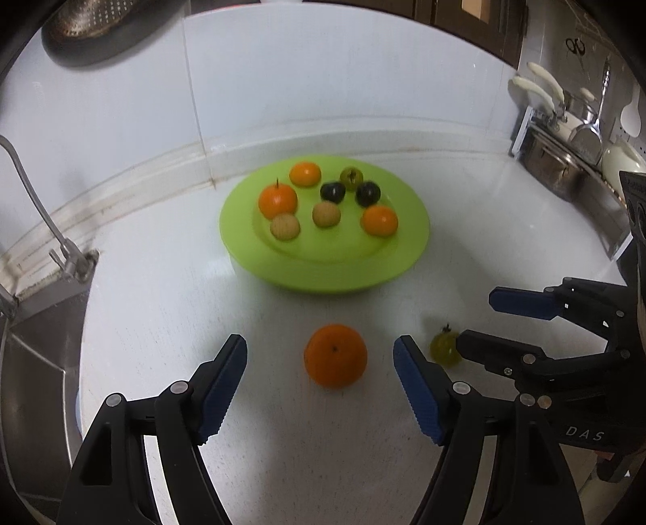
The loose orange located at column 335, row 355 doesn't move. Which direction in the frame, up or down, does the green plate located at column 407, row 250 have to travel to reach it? Down
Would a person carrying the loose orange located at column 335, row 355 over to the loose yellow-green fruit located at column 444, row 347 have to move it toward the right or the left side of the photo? Right
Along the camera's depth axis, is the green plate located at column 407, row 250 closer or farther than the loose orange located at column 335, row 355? Farther
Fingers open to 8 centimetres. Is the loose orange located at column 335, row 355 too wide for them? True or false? False
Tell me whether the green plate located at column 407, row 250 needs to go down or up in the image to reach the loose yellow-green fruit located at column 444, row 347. Down
